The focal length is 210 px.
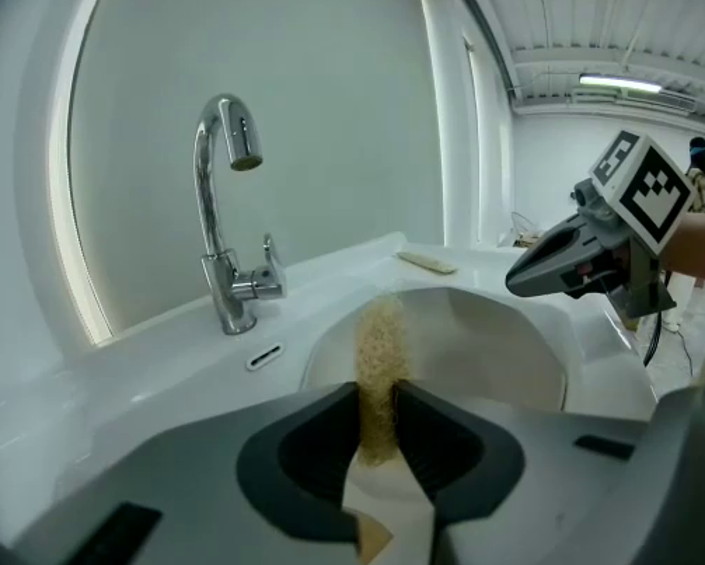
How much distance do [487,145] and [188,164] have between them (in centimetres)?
237.3

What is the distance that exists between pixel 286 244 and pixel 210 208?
11.78 inches

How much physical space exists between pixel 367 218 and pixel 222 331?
581mm

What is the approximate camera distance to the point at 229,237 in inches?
16.02

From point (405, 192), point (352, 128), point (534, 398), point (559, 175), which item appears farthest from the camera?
point (559, 175)

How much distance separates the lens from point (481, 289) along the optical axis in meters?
0.332

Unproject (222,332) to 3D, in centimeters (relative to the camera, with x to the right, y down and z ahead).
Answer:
(-17.7, 6.8, 26.5)

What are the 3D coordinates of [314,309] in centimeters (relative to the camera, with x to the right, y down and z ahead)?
(-5.7, 4.0, 31.8)

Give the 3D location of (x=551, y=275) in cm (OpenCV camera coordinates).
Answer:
(17.6, -0.5, 14.2)

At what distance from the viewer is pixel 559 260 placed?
0.137 meters

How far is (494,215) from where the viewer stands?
1.854m

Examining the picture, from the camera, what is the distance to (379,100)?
2.107 feet

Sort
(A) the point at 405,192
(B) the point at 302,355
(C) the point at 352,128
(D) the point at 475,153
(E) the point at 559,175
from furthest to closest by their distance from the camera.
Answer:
1. (E) the point at 559,175
2. (D) the point at 475,153
3. (A) the point at 405,192
4. (C) the point at 352,128
5. (B) the point at 302,355

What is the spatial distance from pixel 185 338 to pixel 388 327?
0.929ft

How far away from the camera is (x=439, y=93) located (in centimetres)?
96.5

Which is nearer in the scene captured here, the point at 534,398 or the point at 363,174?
the point at 534,398

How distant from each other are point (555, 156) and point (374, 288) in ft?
14.510

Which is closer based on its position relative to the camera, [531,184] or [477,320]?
[477,320]

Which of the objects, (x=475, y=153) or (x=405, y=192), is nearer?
(x=405, y=192)

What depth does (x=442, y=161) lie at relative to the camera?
44.46 inches

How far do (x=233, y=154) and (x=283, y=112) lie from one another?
1.496 feet

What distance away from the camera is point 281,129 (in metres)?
0.432

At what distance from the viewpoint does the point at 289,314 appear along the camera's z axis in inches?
12.11
